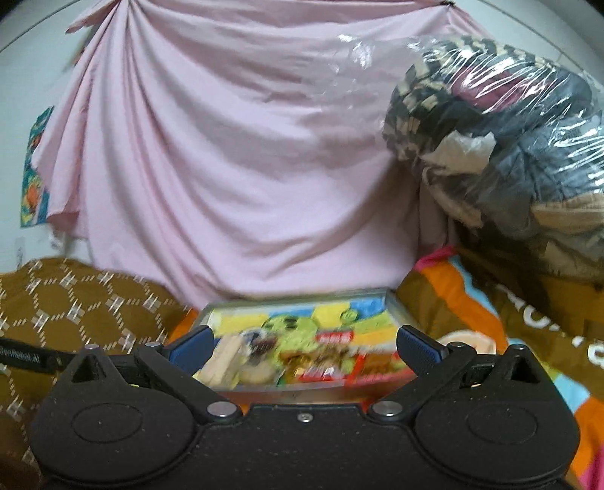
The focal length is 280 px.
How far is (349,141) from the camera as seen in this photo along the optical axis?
0.566m

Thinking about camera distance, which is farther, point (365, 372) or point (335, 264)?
point (335, 264)

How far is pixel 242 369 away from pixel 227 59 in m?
0.631

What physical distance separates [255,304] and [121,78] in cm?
63.3

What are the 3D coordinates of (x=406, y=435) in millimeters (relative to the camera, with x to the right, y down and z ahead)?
(21, 36, 47)

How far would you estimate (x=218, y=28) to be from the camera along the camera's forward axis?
0.468 metres

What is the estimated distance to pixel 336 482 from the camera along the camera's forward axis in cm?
3.6

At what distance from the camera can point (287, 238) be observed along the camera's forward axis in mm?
551

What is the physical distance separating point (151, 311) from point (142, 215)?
200mm

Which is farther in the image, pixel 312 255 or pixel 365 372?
pixel 312 255

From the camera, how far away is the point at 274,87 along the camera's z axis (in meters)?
0.545

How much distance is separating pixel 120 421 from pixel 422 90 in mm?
470

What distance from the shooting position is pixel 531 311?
363mm

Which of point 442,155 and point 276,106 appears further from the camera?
point 276,106

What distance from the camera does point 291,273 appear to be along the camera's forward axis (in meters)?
0.562

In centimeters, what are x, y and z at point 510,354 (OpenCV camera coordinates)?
(6.8, 3.1, 7.1)

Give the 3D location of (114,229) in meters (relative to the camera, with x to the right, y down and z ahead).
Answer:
(-0.409, -0.065, 0.503)

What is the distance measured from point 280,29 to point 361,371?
27.90 inches

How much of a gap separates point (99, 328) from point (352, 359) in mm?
397

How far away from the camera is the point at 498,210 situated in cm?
35.6

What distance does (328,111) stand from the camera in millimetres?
553
